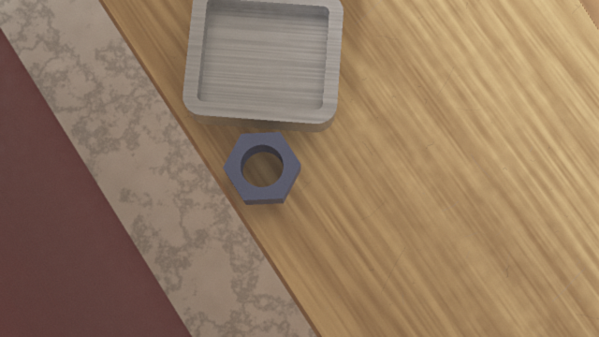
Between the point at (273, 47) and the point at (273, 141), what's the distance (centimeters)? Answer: 5.2 cm
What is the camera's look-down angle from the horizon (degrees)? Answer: 79°
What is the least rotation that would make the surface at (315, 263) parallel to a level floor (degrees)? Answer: 0°
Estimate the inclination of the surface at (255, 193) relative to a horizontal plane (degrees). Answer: 0°
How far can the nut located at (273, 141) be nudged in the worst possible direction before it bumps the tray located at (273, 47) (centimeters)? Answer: 0.5 cm
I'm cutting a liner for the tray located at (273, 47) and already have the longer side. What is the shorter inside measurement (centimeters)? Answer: 5.3 cm
